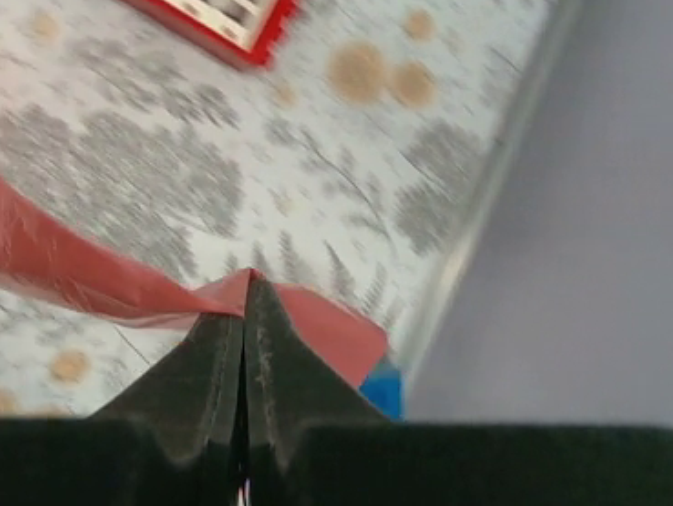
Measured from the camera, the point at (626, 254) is 17.3 inches away.
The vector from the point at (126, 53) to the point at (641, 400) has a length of 13.2 inches.
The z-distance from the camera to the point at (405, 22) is 18.3 inches.
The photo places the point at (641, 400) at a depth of 15.8 inches.
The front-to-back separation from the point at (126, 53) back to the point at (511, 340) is 3.9 inches.
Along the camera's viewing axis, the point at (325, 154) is 17.9 inches out.
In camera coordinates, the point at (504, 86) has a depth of 19.8 inches.
